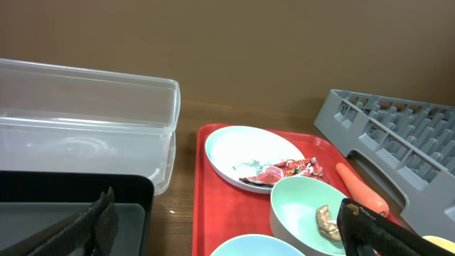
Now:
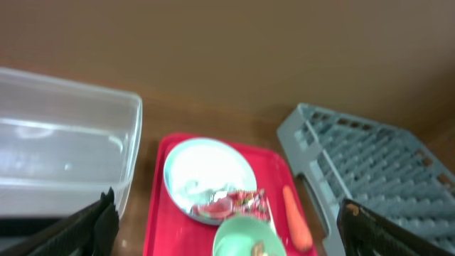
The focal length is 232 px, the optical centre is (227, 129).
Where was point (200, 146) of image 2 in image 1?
[238, 133]
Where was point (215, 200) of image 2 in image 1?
[263, 172]
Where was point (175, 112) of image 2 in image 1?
[208, 112]
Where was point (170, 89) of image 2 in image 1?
[202, 95]
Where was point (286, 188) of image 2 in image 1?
[339, 164]
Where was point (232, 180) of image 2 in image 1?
[277, 159]
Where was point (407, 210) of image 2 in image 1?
out of view
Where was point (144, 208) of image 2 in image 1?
[189, 183]
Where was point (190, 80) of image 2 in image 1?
[219, 83]
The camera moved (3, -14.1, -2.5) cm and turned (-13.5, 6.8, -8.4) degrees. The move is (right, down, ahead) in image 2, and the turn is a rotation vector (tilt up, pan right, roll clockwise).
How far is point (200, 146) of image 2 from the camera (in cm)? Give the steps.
In image 1: (238, 133)
Lens distortion: small
With the camera's turn undone = (238, 133) rotated by (13.5, -6.8, 8.4) degrees = (214, 77)
Shift in y = 77 − 146 = -69 px
Pixels from centre = 77 − 129 = -52 px
Depth = (focal length × move down − pixels from centre × move ahead) ÷ shift = (232 × (-14.1) − (-52) × (-2.5)) ÷ (-69) = (-3271.2 − 130) ÷ (-69) = -3401.2 ÷ (-69) = 49.3 cm
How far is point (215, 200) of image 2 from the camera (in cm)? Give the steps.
In image 1: (263, 172)
Lens distortion: small
With the camera's turn undone = (263, 172) rotated by (13.5, -6.8, 8.4) degrees = (232, 119)
Shift in y = 119 − 200 = -81 px
Pixels from centre = 119 − 129 = -10 px
Depth = (focal length × move down − pixels from centre × move ahead) ÷ shift = (232 × (-14.1) − (-10) × (-2.5)) ÷ (-81) = (-3271.2 − 25) ÷ (-81) = -3296.2 ÷ (-81) = 40.7 cm
